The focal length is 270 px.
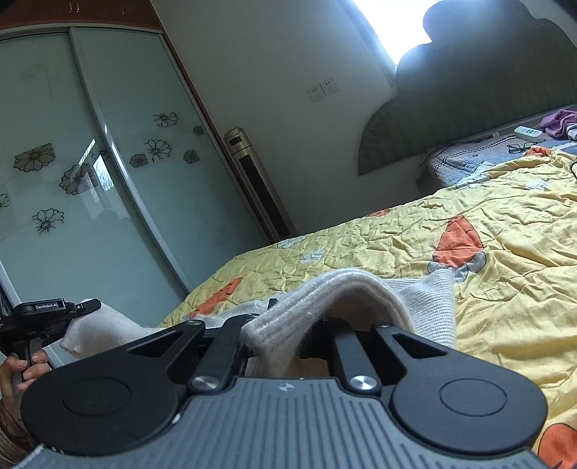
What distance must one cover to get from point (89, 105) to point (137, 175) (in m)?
0.47

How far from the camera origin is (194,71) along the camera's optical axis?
1509mm

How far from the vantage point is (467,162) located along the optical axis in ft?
2.42

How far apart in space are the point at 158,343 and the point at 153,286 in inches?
44.54

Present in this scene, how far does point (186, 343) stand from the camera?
0.07m

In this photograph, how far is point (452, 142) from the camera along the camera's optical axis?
112.5 centimetres

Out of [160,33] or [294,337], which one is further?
[160,33]

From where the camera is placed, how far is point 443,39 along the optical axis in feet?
3.00

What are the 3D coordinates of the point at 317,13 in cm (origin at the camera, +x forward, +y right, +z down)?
(112.1, 18.8, -131.1)

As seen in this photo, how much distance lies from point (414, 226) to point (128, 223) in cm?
108.3

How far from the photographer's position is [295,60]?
1.30 metres

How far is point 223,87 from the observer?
59.27 inches

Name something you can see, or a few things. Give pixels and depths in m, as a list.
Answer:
- yellow bedspread [505,289]: 0.242 m

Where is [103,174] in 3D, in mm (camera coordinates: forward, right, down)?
(959, -795, -292)

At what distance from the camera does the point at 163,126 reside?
4.238ft

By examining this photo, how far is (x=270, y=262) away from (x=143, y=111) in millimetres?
1134

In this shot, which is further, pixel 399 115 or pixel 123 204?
pixel 399 115

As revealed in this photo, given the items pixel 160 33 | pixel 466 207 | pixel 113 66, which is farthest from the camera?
pixel 160 33
